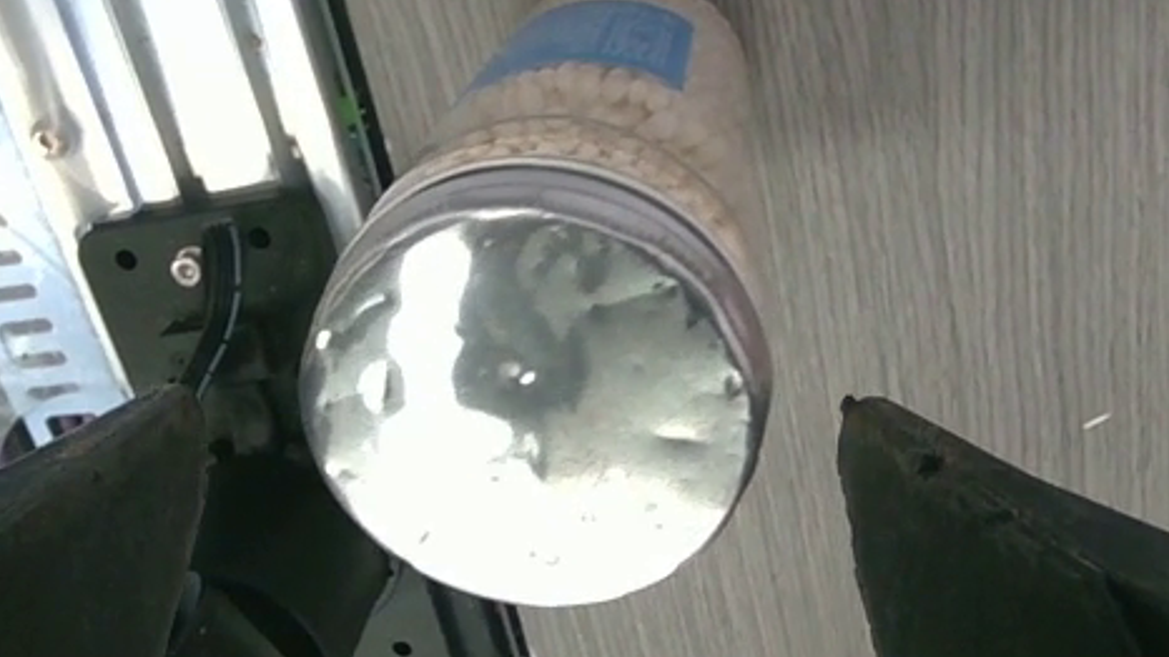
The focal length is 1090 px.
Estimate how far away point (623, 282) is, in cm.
12.1
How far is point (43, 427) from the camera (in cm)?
33.2
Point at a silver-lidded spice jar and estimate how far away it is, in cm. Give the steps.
Location: (540, 362)
Endpoints: (412, 169), (758, 439)
Apparent span = sqrt((758 - 412)^2 + (439 - 169)^2) = 439 px
Actual span: about 5.3 cm
Depth = focal length * actual span / apparent span = 1090 * 5.3 / 439 = 13.2 cm
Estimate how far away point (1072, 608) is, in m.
0.084
